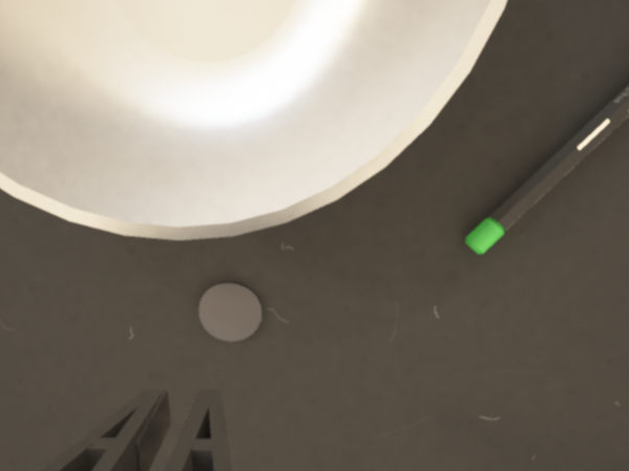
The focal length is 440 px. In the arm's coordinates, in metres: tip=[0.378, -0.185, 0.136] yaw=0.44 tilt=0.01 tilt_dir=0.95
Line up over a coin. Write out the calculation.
Coin: pixel (230, 311)
Where the gripper would land: (226, 310)
Offset right in the image ≈ 0.001 m
Offset up in the image ≈ 0.000 m
Image right, in the arm's axes = (cos(yaw), sin(yaw)) = (cos(0.44), sin(0.44)) = (0.905, 0.426)
Image up, in the arm's axes = (-sin(yaw), cos(yaw)) = (-0.426, 0.905)
Move = offset right · image right + offset up · image up = 0.001 · (0.905, 0.426) + 0.000 · (-0.426, 0.905) = (0.001, 0.000) m
New position = tip + move = (0.378, -0.185) + (0.001, 0.000) = (0.379, -0.185) m
Distance to move = √(0.001² + 0.000²) = 0.001 m
Already lined up (within 0.02 m)? 0.001 < 0.02, so yes
